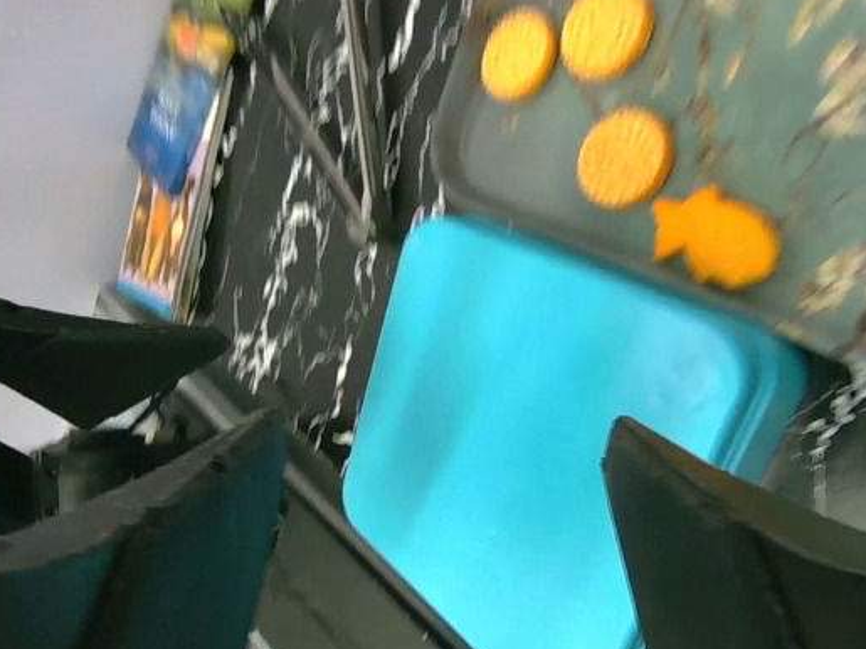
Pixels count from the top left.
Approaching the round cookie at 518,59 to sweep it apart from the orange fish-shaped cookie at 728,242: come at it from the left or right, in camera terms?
right
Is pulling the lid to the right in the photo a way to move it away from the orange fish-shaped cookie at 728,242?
no
